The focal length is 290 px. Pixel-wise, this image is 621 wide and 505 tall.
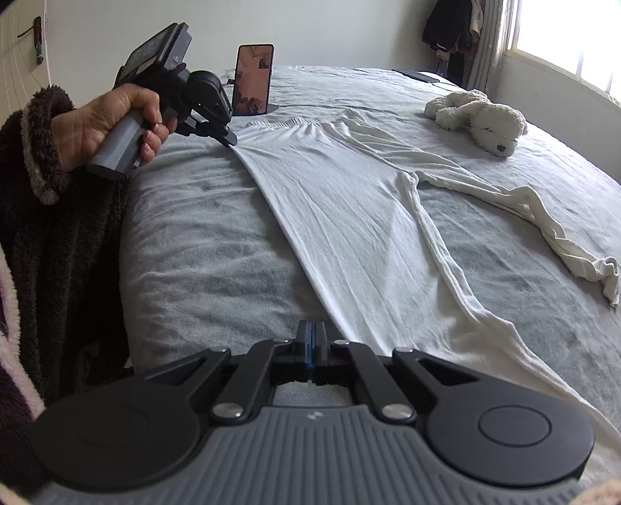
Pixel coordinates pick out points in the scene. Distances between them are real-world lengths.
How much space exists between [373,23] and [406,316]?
2.393 m

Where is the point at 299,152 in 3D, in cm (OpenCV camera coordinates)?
(-1.7, -14.2, 36.9)

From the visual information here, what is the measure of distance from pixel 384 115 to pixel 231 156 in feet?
1.262

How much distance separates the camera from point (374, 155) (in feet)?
1.229

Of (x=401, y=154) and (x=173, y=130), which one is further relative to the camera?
(x=401, y=154)

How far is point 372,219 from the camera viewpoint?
0.272 metres

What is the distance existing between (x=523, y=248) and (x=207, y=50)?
1.887 metres

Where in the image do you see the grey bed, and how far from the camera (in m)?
(202,248), 0.231 m

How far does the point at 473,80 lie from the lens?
6.271 ft

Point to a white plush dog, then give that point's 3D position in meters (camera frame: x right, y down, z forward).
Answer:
[477,116], at (0.363, -0.311, 0.501)

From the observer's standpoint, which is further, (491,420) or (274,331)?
(274,331)

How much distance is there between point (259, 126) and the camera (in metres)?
0.446

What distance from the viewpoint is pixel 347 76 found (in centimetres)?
102.3

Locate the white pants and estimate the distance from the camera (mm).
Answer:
(349,217), 273 mm

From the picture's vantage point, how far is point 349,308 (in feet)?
0.658

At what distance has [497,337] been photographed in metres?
0.175

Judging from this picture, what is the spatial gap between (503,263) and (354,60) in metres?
2.203

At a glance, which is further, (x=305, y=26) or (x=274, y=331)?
(x=305, y=26)

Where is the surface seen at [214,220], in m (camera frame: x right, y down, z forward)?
(-0.093, -0.036, 0.261)

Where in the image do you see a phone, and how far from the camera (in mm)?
(253,79), 495 mm

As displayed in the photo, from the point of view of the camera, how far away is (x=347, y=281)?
21.7cm
